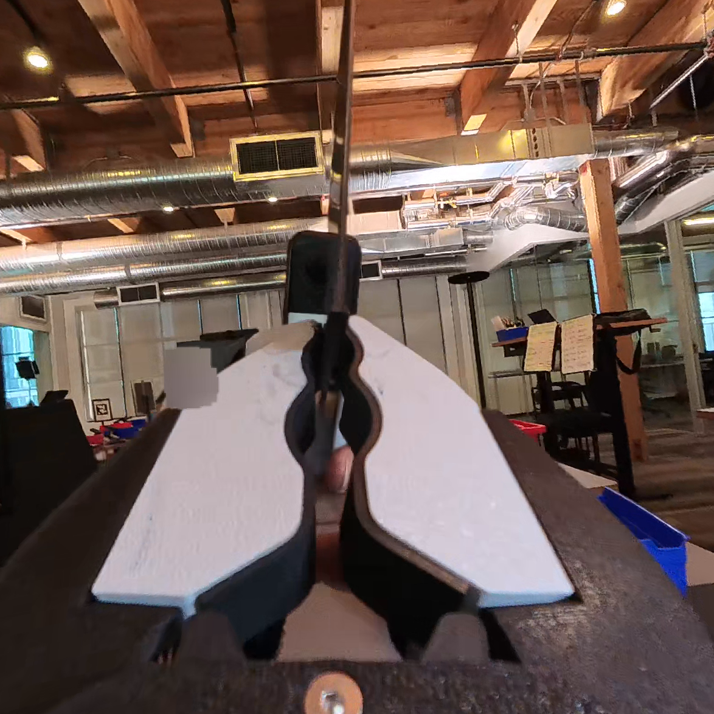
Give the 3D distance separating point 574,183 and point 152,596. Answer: 18.3 feet.
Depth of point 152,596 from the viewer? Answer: 0.2 feet.
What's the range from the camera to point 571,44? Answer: 13.0 feet.
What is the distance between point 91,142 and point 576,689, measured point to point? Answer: 16.5 feet.
